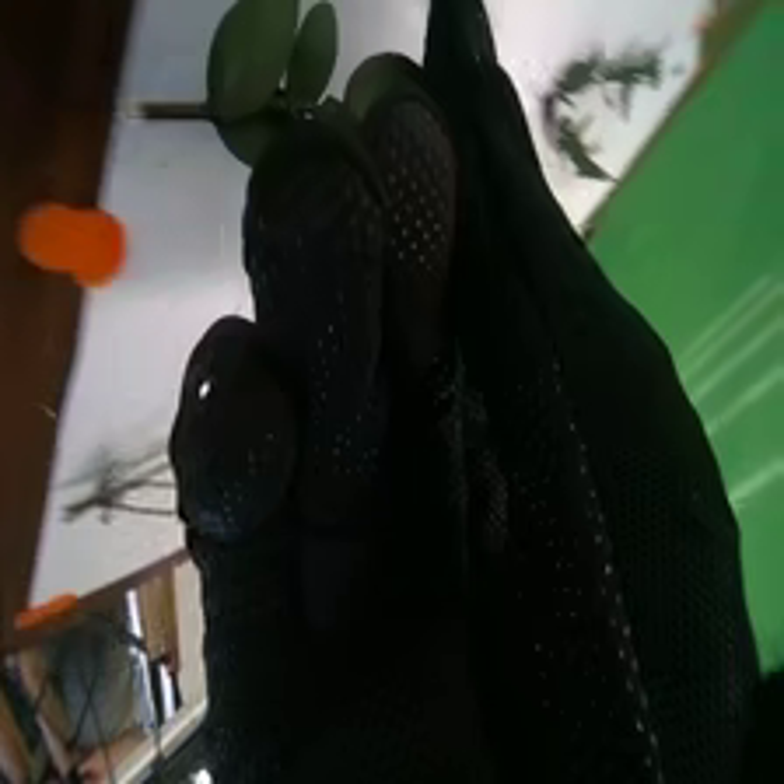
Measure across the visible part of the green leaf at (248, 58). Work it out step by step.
Physical span ≈ 1.8 cm
Edges: (210, 51), (286, 66)
Span in the image = √((286 - 210)² + (66 - 51)²) = 77 px
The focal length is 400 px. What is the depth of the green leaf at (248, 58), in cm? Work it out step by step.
Distance = focal length · physical span / span in the image = 400 · 1.8 / 77 = 9.4 cm
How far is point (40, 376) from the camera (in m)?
0.11
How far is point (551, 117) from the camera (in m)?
0.22
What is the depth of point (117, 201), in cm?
9.7
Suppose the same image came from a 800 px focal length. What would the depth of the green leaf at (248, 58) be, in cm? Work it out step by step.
Distance = focal length · physical span / span in the image = 800 · 1.8 / 77 = 18.7 cm
